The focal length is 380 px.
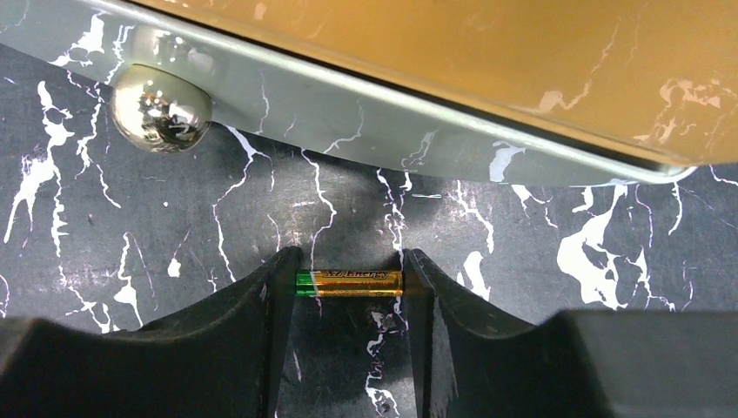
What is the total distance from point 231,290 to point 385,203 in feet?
0.251

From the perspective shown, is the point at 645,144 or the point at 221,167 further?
the point at 221,167

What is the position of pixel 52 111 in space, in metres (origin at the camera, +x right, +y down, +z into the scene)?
(-0.127, -0.040, 0.149)

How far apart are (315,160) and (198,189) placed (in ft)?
0.160

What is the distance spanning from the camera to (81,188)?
149mm

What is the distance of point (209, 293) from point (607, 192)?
6.84 inches

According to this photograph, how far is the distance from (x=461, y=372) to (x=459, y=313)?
20mm

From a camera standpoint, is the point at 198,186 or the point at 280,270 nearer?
the point at 280,270

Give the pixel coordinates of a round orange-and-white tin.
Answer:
(487, 61)

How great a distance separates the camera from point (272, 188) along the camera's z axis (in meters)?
0.154

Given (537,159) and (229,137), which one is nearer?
(537,159)

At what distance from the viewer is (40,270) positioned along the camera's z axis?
0.146 meters

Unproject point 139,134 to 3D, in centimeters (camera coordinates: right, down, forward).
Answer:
(-5.4, -1.8, 8.8)

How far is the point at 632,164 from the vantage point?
0.217ft

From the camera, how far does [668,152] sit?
61 millimetres

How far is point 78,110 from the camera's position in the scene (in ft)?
0.493

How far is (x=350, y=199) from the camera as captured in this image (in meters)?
0.156

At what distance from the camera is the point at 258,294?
0.096 metres
